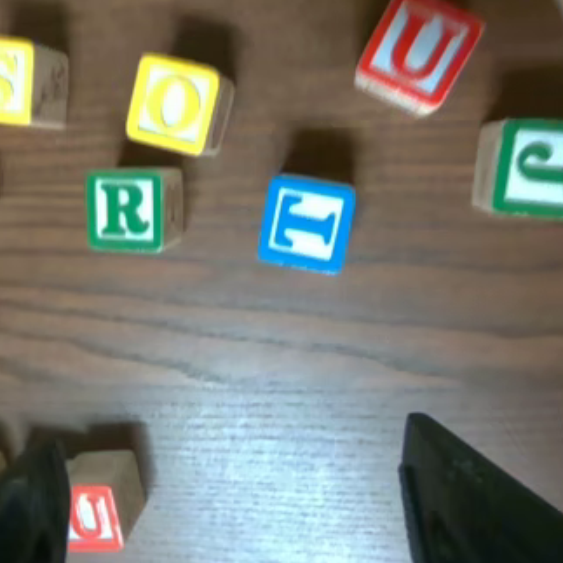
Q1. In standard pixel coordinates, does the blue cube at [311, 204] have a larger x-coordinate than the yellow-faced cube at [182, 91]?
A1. Yes

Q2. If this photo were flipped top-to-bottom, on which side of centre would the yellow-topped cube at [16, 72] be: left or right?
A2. Left

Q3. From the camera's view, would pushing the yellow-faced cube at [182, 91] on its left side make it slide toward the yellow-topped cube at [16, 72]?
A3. No

